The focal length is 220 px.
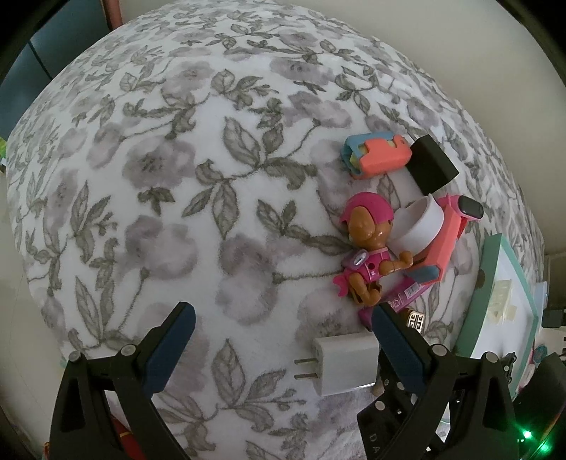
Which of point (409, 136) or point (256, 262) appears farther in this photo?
point (409, 136)

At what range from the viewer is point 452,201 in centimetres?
14.5

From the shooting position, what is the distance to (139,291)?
0.134 m

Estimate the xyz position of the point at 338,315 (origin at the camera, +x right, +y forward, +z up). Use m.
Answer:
(0.042, 0.152, -0.054)

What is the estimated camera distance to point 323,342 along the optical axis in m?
0.130

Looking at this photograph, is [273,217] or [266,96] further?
[266,96]

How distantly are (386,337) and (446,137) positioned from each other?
28.3 cm

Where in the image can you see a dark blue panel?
(42, 49)

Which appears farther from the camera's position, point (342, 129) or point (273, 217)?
point (342, 129)

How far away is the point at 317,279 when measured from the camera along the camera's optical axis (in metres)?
0.155

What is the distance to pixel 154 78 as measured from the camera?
0.565 ft

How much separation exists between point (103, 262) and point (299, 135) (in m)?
0.201

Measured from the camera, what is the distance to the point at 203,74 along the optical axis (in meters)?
0.179

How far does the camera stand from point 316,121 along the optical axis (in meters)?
0.182

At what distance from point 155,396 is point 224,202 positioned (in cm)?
16.6

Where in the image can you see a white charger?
(345, 364)

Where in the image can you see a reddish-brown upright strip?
(112, 13)

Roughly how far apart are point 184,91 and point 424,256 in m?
0.270

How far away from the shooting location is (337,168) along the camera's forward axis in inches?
6.87

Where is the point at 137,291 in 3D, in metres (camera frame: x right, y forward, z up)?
(-0.109, 0.134, -0.036)
